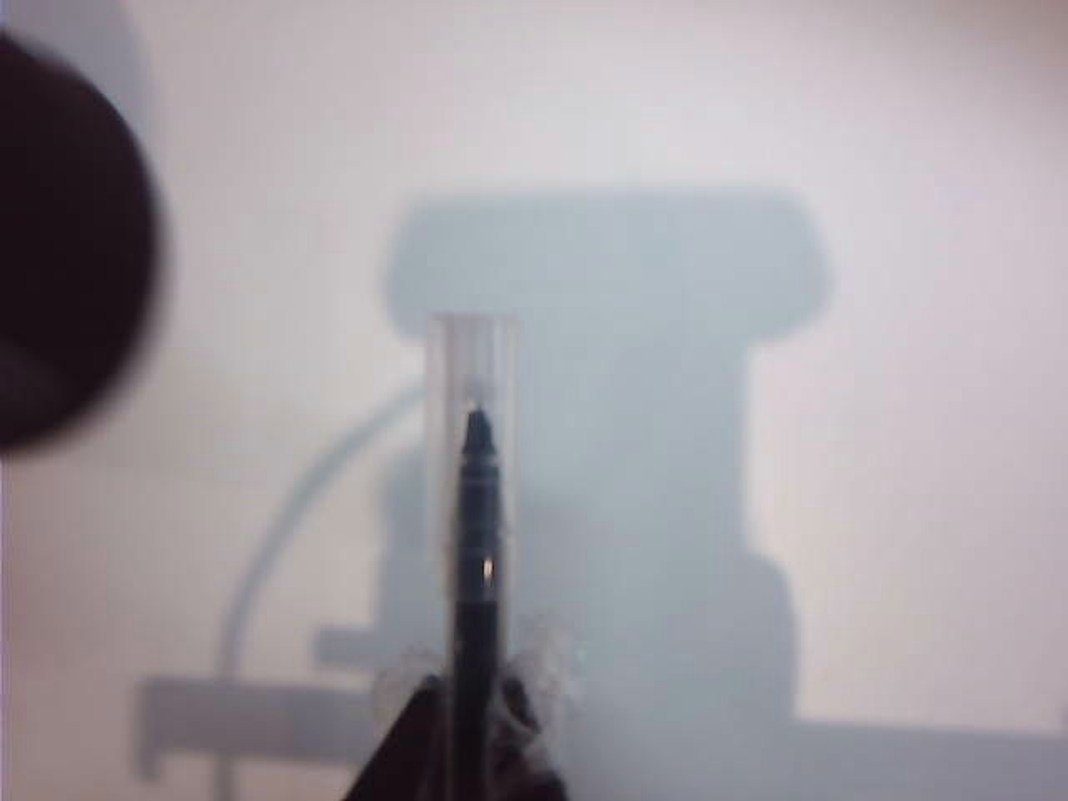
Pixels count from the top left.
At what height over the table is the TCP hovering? 2 in
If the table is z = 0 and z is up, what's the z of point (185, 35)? 0 in
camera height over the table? 6 in
